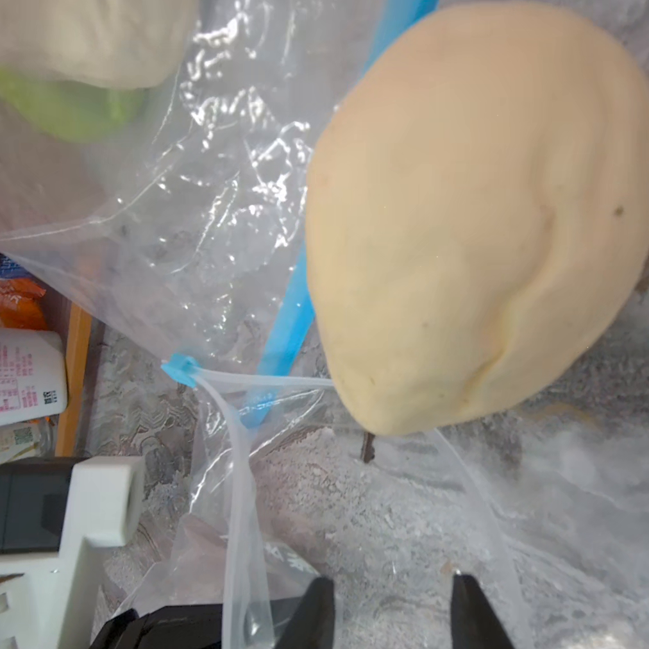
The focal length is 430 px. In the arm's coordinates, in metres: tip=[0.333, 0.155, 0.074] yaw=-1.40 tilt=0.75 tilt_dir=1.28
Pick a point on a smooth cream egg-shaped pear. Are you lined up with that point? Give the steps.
Smooth cream egg-shaped pear: at (485, 210)
Where the gripper would land if lowered vertically: (513, 496)
Offset right in the picture ≈ 0.017 m (measured in the arm's xy plane; from this camera angle, the point appears left of the landing spot)
Offset up in the picture ≈ 0.077 m
Picture right, in the arm's axes = (cos(yaw), sin(yaw)) = (cos(-1.40), sin(-1.40)) = (0.170, -0.985)
Picture up, in the arm's axes = (-sin(yaw), cos(yaw)) = (0.985, 0.170)
Move = offset right × picture right + offset up × picture up = 0.017 × (0.170, -0.985) + 0.077 × (0.985, 0.170) = (0.079, -0.004) m
Target = tip + move = (0.333, 0.155) + (0.079, -0.004) = (0.412, 0.151) m
Length of the move = √(0.079² + (-0.004)²) = 0.079 m
Lined up (within 0.02 m)? 0.079 ≥ 0.02, so no
